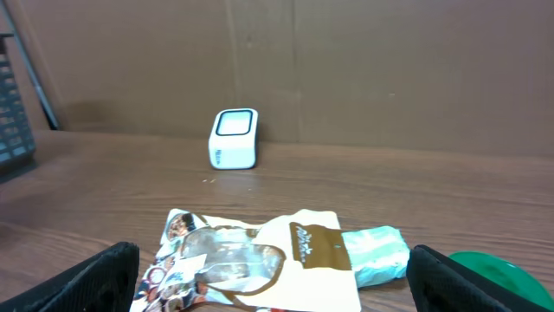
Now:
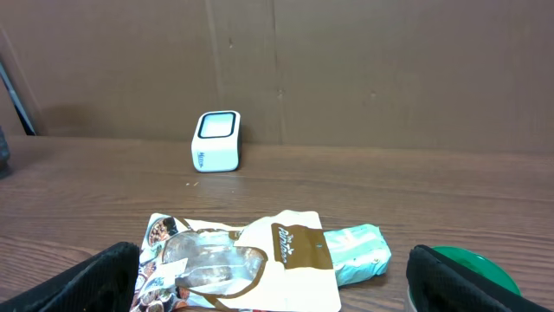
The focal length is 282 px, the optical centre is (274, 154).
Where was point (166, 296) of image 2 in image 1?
[185, 291]
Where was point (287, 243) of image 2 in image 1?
[306, 243]
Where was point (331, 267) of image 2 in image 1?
[349, 268]
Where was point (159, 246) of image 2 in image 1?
[178, 241]
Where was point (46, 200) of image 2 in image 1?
[69, 193]
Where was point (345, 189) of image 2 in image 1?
[363, 190]
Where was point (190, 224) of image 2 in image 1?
[207, 221]
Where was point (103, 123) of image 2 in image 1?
[122, 119]
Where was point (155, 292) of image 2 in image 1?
[175, 286]
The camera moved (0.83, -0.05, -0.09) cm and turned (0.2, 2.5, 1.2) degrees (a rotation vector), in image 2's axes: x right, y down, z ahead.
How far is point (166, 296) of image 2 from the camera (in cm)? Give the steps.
Match in image 1: (185, 291)
Lens distortion: small
With the camera's turn undone = (185, 291) rotated by (-0.2, -2.5, -1.2) degrees = (174, 296)
Disparity in x = 174 − 166 = 8 px, too small to triangulate
Depth ≈ 27.4 cm
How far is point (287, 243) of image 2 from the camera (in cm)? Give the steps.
Match in image 1: (306, 243)
Lens distortion: small
With the camera's turn undone = (306, 243) rotated by (-0.2, -2.5, -1.2) degrees = (295, 243)
Disparity in x = 295 − 287 = 8 px, too small to triangulate
Depth ≈ 31.4 cm
